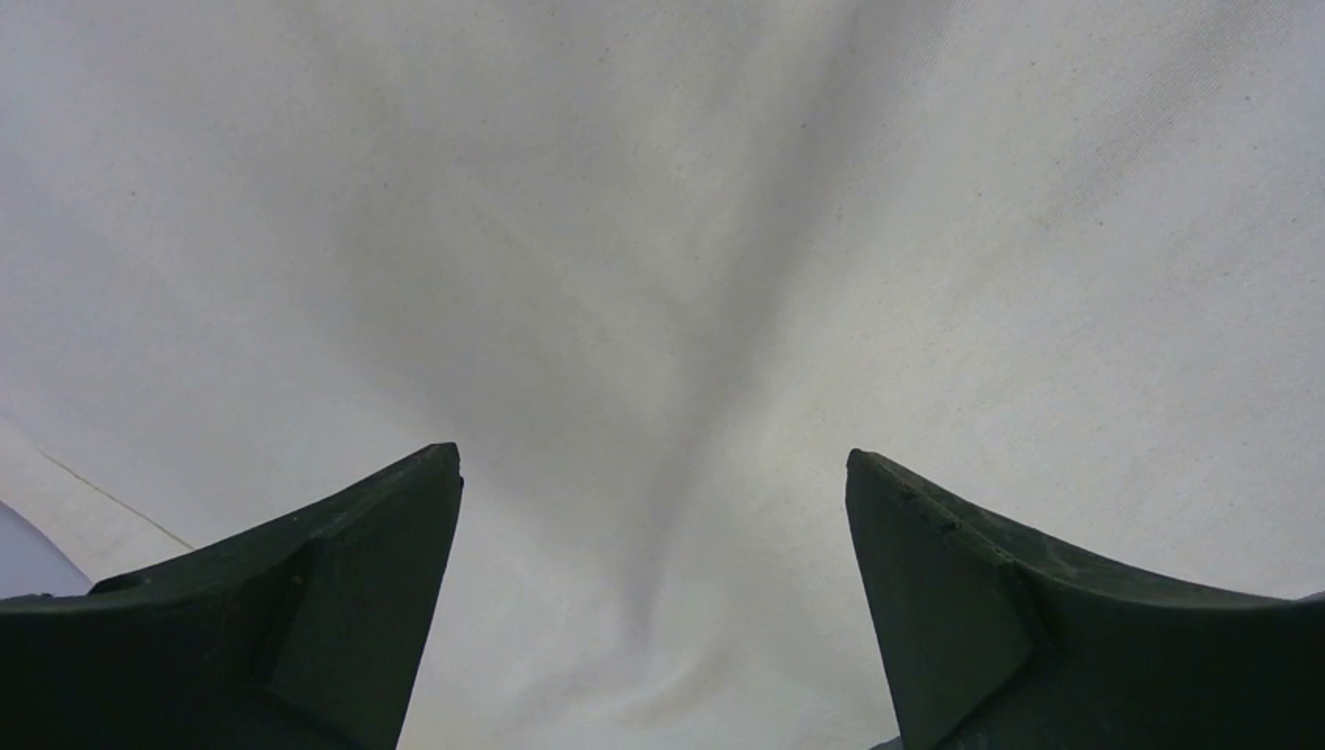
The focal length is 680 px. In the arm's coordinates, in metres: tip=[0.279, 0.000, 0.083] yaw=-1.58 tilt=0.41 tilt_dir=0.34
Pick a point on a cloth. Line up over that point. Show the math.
Cloth: at (655, 246)
Where the gripper would land: (686, 333)
Error right in the picture ≈ -0.009 m
Error up in the picture ≈ 0.028 m
Picture right, in the arm's axes = (cos(yaw), sin(yaw)) = (cos(-1.58), sin(-1.58)) = (-0.009, -1.000)
Picture up, in the arm's axes = (-sin(yaw), cos(yaw)) = (1.000, -0.009)
Move = error right × picture right + error up × picture up = -0.009 × (-0.009, -1.000) + 0.028 × (1.000, -0.009) = (0.028, 0.009) m
Goal = tip + move = (0.279, 0.000) + (0.028, 0.009) = (0.307, 0.009) m
Length of the move = √(0.028² + 0.009²) = 0.029 m
Lined up to begin with (within 0.02 m)? 0.029 ≥ 0.02, so no
